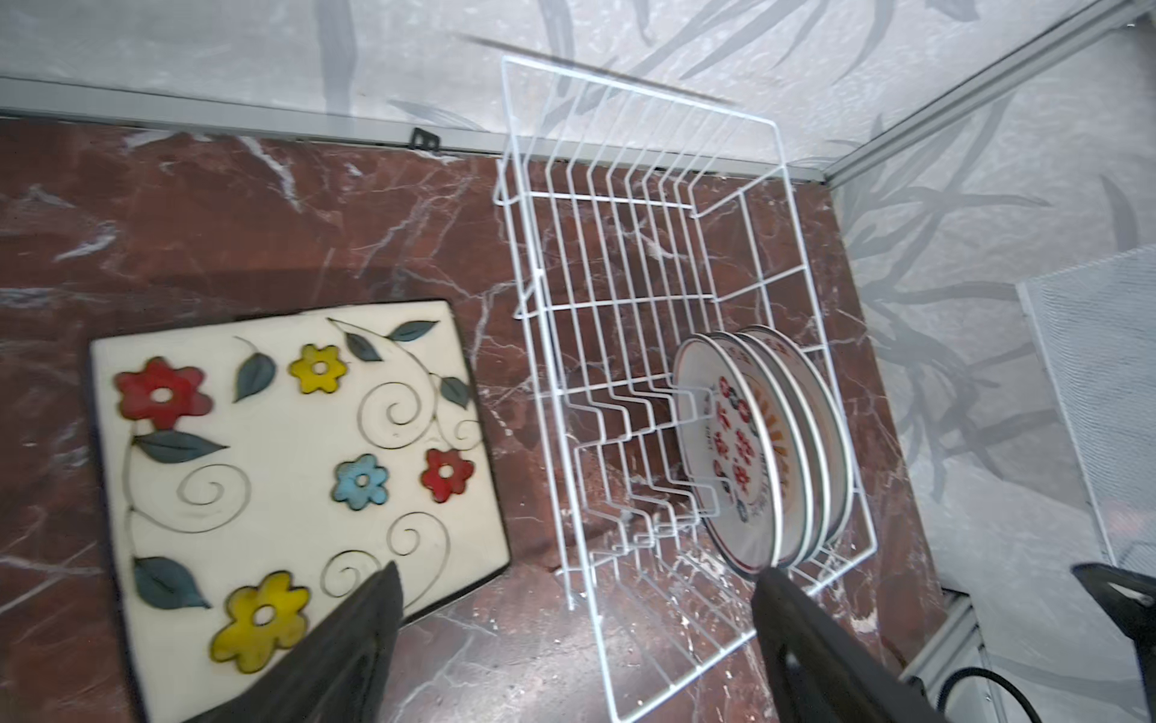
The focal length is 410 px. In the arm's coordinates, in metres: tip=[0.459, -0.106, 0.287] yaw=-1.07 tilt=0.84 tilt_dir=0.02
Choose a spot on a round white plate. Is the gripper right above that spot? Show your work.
Round white plate: pixel (832, 430)
Spot straight below the gripper: (422, 514)
Offset right in the picture ≈ 0.266 m
Offset up in the picture ≈ 0.054 m
Picture right, in the arm's axes = (cos(yaw), sin(yaw)) = (cos(-1.07), sin(-1.07)) = (0.480, -0.877)
Picture up, in the arm's axes = (-sin(yaw), cos(yaw)) = (0.877, 0.480)
Move = offset right · picture right + offset up · picture up = 0.266 · (0.480, -0.877) + 0.054 · (0.877, 0.480) = (0.175, -0.207) m
Target = tip + move = (0.459, -0.106) + (0.175, -0.207) = (0.634, -0.313) m
Length of the move = √(0.175² + (-0.207)²) = 0.271 m
Lined up (within 0.02 m)? 0.271 ≥ 0.02, so no
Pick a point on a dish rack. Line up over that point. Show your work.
Dish rack: pixel (620, 259)
Spot straight below the gripper: (422, 514)
Offset right in the picture ≈ 0.200 m
Offset up in the picture ≈ 0.251 m
Picture right, in the arm's axes = (cos(yaw), sin(yaw)) = (cos(-1.07), sin(-1.07)) = (0.480, -0.877)
Picture up, in the arm's axes = (-sin(yaw), cos(yaw)) = (0.877, 0.480)
Move = offset right · picture right + offset up · picture up = 0.200 · (0.480, -0.877) + 0.251 · (0.877, 0.480) = (0.316, -0.055) m
Target = tip + move = (0.459, -0.106) + (0.316, -0.055) = (0.775, -0.161) m
Length of the move = √(0.316² + (-0.055)²) = 0.321 m
Lined up before moving (within 0.02 m)? 0.321 ≥ 0.02, so no
